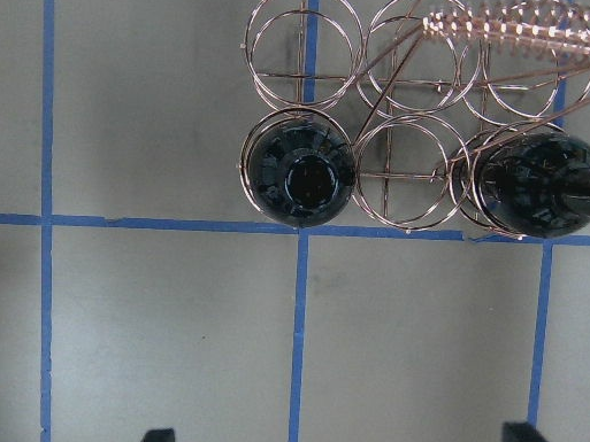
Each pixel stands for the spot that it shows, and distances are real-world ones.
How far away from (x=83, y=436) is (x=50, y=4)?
0.414m

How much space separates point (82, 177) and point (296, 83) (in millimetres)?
220

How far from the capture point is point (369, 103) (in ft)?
1.519

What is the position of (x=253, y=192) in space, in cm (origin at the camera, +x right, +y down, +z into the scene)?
(-2.8, -1.9, 35.7)

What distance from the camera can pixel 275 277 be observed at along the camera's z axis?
20.14 inches

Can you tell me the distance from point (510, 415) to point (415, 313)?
0.466ft

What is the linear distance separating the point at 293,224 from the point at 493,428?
32.8 cm

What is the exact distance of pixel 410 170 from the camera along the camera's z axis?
50.7 centimetres

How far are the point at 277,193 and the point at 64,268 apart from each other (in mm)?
277

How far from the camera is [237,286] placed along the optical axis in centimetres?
51.2

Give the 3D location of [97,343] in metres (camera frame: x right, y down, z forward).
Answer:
(-0.192, 0.120, 0.515)

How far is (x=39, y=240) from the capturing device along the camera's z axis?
508 mm

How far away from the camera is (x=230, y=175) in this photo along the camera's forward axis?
50.5 centimetres

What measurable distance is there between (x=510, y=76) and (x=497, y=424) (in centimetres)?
34.0

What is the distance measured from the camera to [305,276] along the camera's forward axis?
1.678ft

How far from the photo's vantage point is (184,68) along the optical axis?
0.499 meters

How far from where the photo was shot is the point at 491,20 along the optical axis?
18.6 cm

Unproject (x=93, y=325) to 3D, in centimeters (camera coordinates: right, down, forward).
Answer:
(-19.5, 10.1, 51.3)
